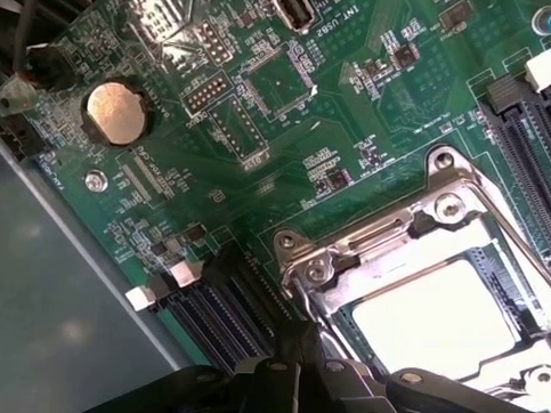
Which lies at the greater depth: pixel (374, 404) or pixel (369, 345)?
pixel (369, 345)
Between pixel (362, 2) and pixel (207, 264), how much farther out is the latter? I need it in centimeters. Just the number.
2.2
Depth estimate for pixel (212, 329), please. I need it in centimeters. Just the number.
16.6
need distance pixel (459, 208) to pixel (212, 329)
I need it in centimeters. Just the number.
9.5
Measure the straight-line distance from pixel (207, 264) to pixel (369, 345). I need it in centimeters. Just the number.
6.5
